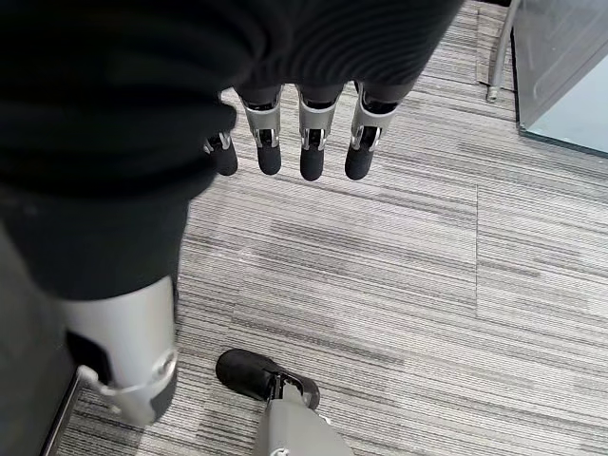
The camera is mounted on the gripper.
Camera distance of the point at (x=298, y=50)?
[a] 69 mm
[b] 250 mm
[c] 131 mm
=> a
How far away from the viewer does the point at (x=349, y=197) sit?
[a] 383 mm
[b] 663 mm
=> b
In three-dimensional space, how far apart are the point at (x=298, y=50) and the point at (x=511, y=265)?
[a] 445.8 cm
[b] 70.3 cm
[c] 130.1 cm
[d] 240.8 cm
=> b
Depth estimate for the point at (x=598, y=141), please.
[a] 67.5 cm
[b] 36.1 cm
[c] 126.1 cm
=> a
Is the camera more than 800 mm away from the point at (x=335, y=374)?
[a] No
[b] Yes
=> a
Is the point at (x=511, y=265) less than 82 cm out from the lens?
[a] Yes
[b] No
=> a
